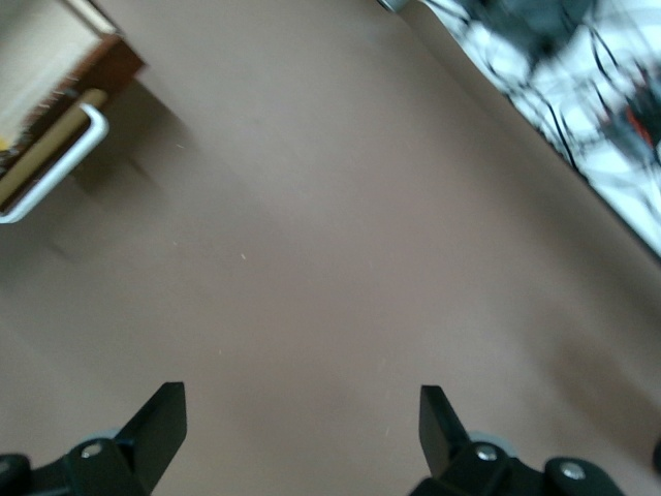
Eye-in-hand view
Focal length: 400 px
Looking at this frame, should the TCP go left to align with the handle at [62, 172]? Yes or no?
Yes.
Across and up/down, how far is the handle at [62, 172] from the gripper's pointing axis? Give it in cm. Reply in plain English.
Aligning the claw with the handle at [62, 172] in gripper coordinates takes 28.6 cm to the left and 11.3 cm up.
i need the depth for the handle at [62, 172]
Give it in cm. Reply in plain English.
The distance between the lens and the handle at [62, 172] is 43.9 cm.
